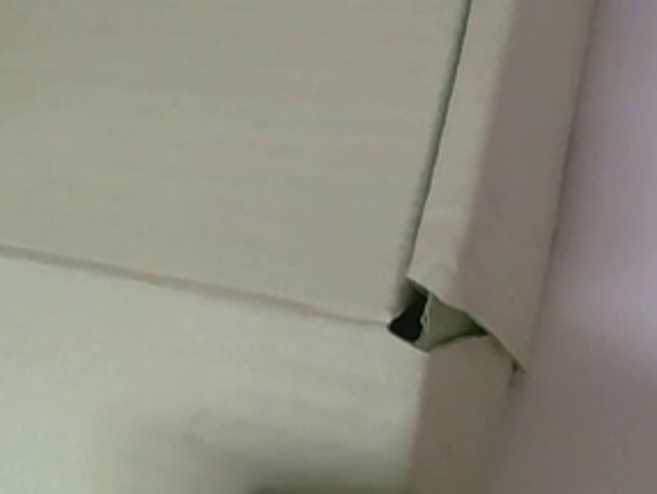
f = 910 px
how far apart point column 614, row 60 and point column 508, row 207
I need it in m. 0.044 metres.
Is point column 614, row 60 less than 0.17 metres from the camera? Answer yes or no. Yes.
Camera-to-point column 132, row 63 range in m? 0.113 metres.
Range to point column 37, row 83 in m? 0.118 metres.
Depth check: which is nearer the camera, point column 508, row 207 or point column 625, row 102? Point column 508, row 207.
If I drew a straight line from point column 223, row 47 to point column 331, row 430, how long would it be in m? 0.047 metres.
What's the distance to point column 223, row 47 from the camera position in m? 0.108 metres.
